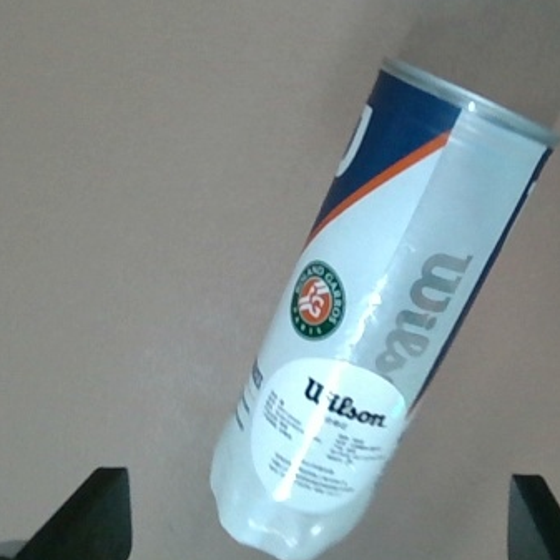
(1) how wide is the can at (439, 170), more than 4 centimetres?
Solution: Yes
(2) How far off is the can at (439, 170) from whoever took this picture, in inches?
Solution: Approximately 8.6 inches.
